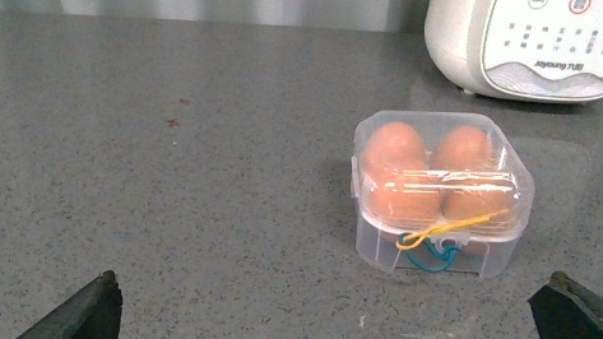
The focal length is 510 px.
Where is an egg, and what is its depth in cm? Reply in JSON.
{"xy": [464, 149], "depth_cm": 32.9}
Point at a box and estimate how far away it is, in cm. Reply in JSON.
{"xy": [441, 182], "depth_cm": 29.1}
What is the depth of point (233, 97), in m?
0.518
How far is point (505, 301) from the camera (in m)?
0.292
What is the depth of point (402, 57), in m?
0.655
